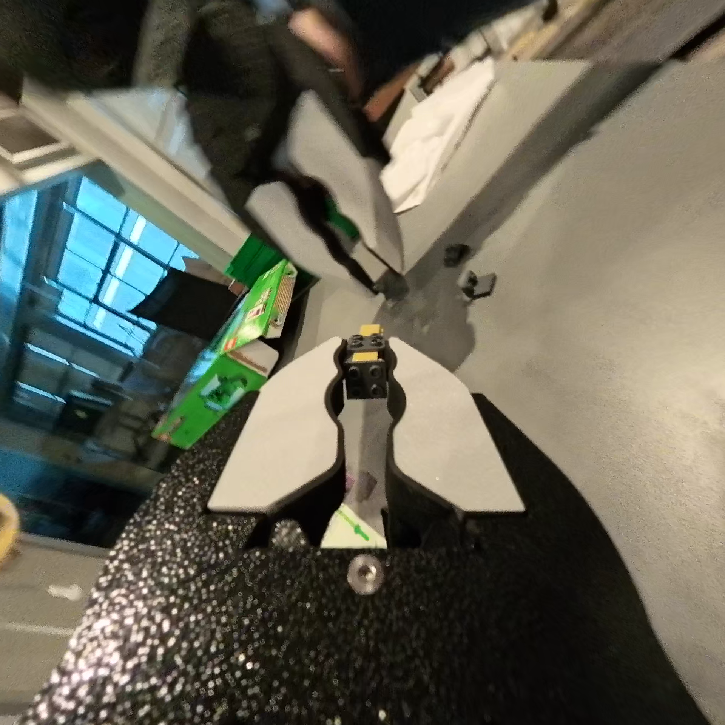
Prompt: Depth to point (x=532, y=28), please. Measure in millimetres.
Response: 2405

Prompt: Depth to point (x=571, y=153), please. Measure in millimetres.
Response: 210

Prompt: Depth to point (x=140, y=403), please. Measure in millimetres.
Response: 3709

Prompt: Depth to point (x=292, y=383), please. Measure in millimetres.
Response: 98

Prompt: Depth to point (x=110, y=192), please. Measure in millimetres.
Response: 3489

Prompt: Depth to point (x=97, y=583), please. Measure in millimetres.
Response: 52

